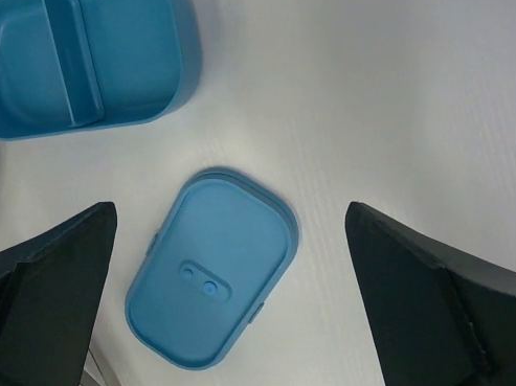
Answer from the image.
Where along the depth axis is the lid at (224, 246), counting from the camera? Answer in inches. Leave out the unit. 12.6
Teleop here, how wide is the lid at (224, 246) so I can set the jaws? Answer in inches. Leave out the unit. 4.0
